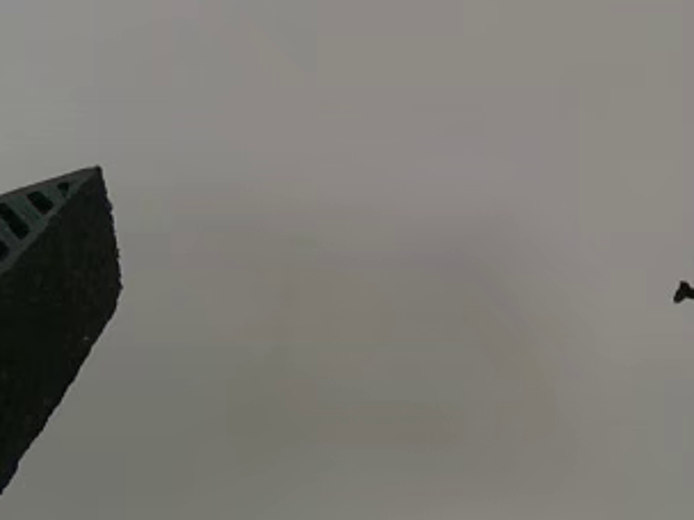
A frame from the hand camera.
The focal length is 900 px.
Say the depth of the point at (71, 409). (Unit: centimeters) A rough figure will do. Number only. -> 30
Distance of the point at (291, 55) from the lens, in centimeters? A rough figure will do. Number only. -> 38
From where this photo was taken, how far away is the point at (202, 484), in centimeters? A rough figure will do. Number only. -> 28
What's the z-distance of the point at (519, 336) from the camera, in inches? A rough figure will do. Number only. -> 12
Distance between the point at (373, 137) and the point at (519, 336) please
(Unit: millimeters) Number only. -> 103
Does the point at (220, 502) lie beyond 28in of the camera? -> no
